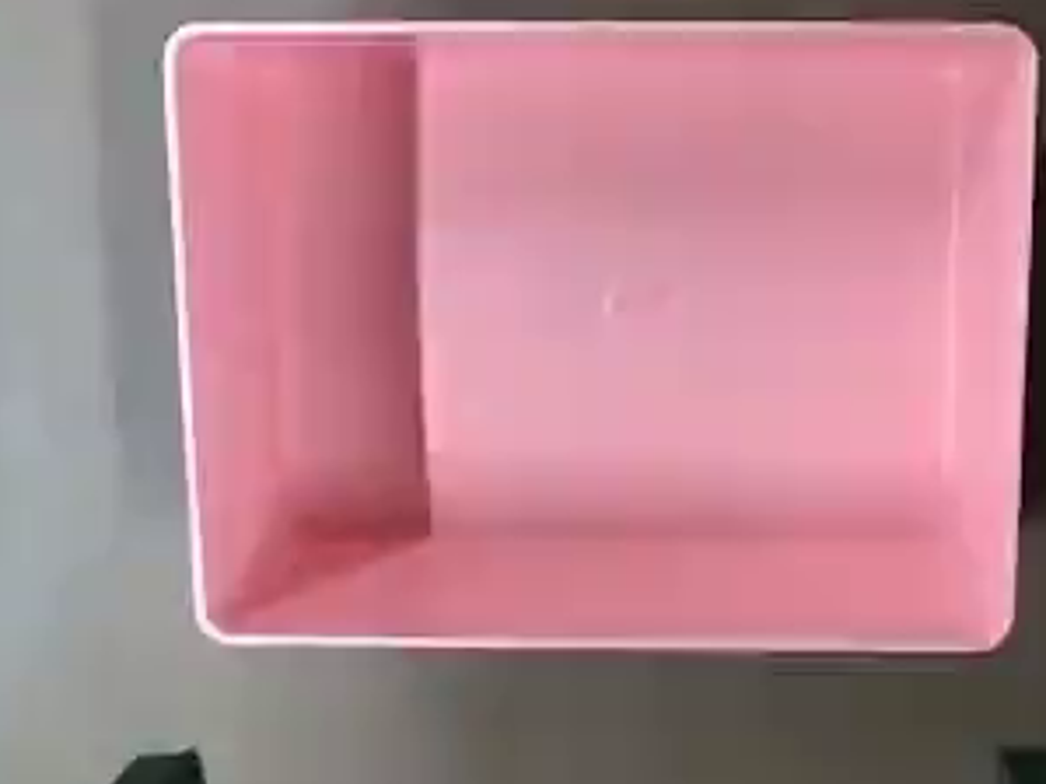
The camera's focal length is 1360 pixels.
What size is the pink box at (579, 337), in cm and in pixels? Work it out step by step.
Actual size: about 32.0 cm
Edges: (183, 337), (1023, 337)
Size in the image = 1023 - 183 = 840 px
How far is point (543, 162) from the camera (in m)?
0.596
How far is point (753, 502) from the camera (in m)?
0.618
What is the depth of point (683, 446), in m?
0.614
